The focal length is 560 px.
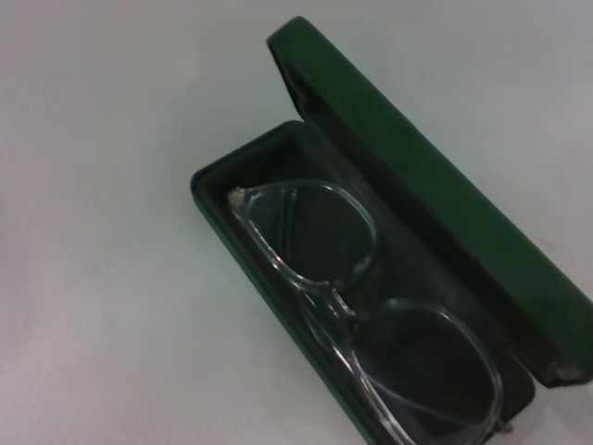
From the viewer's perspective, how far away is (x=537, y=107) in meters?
0.304

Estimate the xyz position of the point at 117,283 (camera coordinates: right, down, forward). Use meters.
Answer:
(-0.082, 0.026, 0.249)

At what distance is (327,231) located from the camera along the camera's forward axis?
24.9cm

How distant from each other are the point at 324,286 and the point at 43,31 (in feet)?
0.716

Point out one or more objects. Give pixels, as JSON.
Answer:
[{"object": "green glasses case", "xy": [421, 181]}, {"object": "clear glasses", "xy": [315, 233]}]

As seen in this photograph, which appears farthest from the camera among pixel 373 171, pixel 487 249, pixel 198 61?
pixel 198 61

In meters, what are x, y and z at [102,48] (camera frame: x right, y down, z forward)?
(-0.110, -0.096, 0.312)

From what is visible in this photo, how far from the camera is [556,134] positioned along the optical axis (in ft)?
0.972

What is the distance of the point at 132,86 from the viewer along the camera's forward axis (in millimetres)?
300

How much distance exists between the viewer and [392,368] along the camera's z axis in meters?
0.225

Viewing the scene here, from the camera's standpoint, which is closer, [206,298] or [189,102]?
[206,298]

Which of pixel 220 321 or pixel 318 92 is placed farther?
pixel 220 321

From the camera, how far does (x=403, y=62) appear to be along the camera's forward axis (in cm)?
31.5

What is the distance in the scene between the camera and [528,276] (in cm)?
17.4

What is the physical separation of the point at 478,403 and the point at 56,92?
25.3 centimetres

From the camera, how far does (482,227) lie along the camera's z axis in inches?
7.09

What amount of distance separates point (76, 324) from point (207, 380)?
6.1 centimetres

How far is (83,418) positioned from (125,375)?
0.022 m
